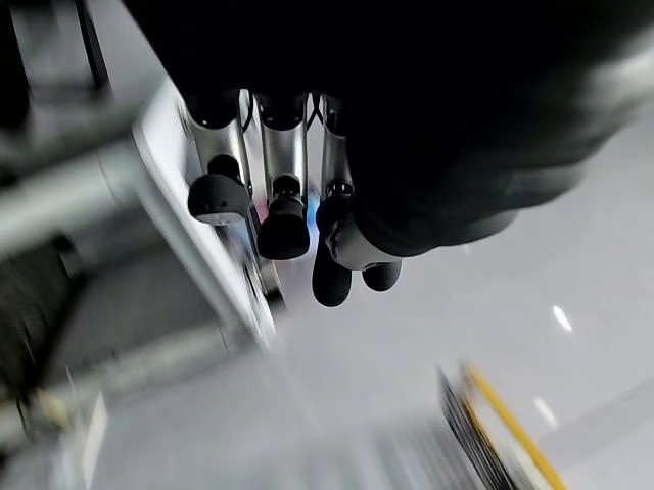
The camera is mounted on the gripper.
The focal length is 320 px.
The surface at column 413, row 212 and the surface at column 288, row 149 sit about 8.0 cm from each other.
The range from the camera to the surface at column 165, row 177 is 48.1 cm.
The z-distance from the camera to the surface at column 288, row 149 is 13.0 cm.
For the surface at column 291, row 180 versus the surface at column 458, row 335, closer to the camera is the surface at column 291, row 180.
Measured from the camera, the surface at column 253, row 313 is 69.6 cm away.
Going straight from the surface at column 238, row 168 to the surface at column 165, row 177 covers 42.5 cm.
